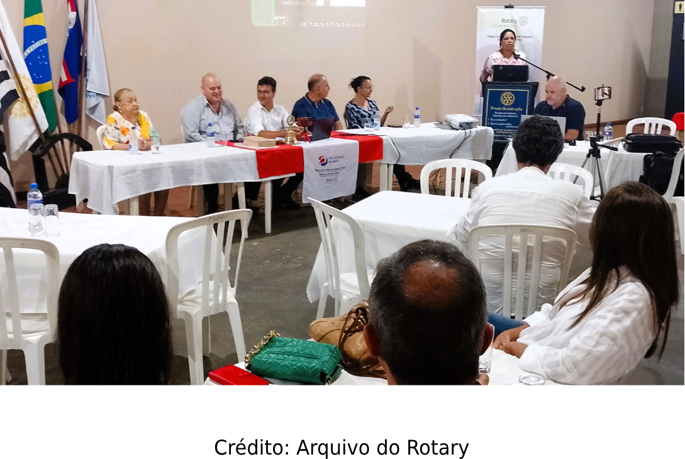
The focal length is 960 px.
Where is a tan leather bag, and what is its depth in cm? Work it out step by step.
Position in the image: (348, 341)
Edge pixels: (331, 317), (383, 378)
Size in pixels = sqrt((383 - 331)^2 + (378 - 317)^2) = 80 px
Actual size: about 25.2 cm
Distance = focal length * actual size / size in pixels = 960 * 25.2 / 80 = 302.4 cm
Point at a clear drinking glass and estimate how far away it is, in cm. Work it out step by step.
Position in the image: (486, 356)
Edge pixels: (484, 372), (492, 326)
Size in pixels = sqrt((492 - 484)^2 + (372 - 326)^2) = 47 px
Actual size: about 14.8 cm
Distance = focal length * actual size / size in pixels = 960 * 14.8 / 47 = 302.3 cm
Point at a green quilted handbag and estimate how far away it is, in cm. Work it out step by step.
Position in the image: (294, 360)
Edge pixels: (245, 356), (341, 367)
Size in pixels = sqrt((341 - 245)^2 + (367 - 356)^2) = 97 px
Actual size: about 28.8 cm
Distance = focal length * actual size / size in pixels = 960 * 28.8 / 97 = 285.0 cm
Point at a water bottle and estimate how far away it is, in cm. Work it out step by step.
Position in the image: (37, 218)
Edge pixels: (33, 183), (36, 235)
Size in pixels = sqrt((36 - 33)^2 + (235 - 183)^2) = 52 px
Actual size: about 18.8 cm
Distance = focal length * actual size / size in pixels = 960 * 18.8 / 52 = 347.1 cm
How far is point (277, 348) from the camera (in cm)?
288.5
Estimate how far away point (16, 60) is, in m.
3.072
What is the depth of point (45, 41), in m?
3.184
